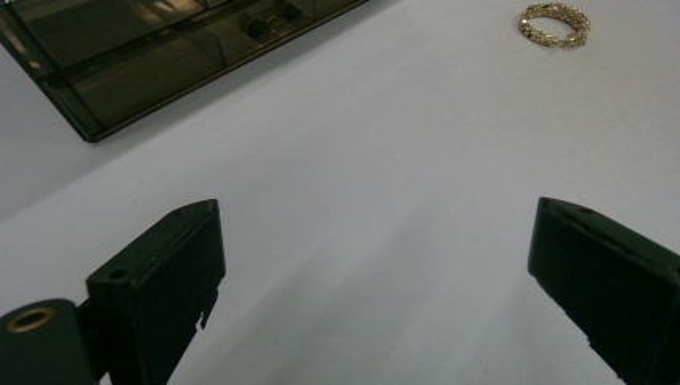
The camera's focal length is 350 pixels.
what is distance of the drawer box at 145,55 to the camera
A. 27 centimeters
B. 43 centimeters
C. 17 centimeters
D. 10 centimeters
C
what is distance of pixel 156,29 to the camera
A. 16 centimeters
B. 11 centimeters
C. 24 centimeters
D. 35 centimeters
A
what is distance of pixel 480,267 to the camera
A. 14 centimeters
B. 22 centimeters
C. 54 centimeters
D. 34 centimeters
A
what is distance of pixel 101,90 to the camera
A. 32 centimeters
B. 11 centimeters
C. 16 centimeters
D. 23 centimeters
C
what is distance of pixel 597,39 to the camera
A. 34 centimeters
B. 48 centimeters
C. 24 centimeters
D. 69 centimeters
C
what is distance of pixel 284,233 to the camera
A. 15 centimeters
B. 8 centimeters
A
Is distance camera to pixel 177,177 smaller than 40 centimeters?
A. No
B. Yes
B
